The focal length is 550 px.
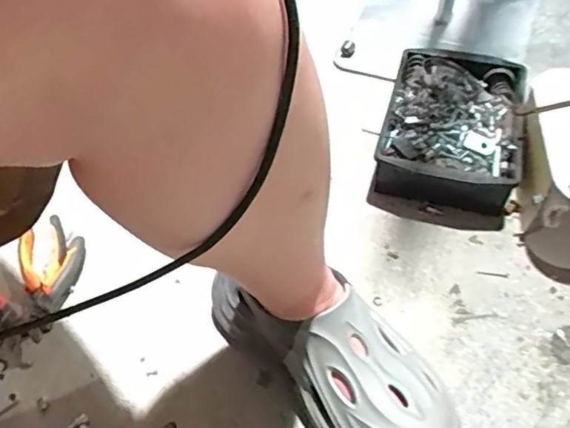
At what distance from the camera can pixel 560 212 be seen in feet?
2.03

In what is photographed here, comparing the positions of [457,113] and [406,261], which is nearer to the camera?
[406,261]

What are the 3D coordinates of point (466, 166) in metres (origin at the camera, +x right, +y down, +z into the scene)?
(0.225, -0.058, 0.676)

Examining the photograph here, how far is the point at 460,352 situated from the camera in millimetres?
585

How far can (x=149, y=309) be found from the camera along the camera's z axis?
0.64 meters

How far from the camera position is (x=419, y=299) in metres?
0.63

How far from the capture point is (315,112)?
11.48 inches

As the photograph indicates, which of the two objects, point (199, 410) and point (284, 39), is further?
point (199, 410)

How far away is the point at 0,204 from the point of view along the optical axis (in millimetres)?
380

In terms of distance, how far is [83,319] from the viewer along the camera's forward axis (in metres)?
0.63

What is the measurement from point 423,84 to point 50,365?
59.7 cm

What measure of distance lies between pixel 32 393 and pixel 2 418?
34 mm

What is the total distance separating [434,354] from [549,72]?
428mm

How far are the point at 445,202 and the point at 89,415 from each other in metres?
0.47

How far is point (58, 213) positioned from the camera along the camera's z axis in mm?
705

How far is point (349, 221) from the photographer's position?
2.341 ft

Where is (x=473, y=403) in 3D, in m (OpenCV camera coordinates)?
(0.190, 0.191, 0.551)

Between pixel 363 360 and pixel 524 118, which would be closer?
pixel 363 360

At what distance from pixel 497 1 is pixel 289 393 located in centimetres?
84.0

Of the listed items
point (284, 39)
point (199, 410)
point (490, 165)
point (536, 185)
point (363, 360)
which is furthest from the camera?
point (490, 165)

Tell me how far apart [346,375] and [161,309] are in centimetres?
25.1

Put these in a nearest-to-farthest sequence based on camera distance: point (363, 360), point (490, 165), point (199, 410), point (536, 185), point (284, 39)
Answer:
point (284, 39), point (363, 360), point (199, 410), point (536, 185), point (490, 165)

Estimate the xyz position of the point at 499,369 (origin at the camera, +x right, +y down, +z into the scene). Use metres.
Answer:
(0.224, 0.163, 0.572)
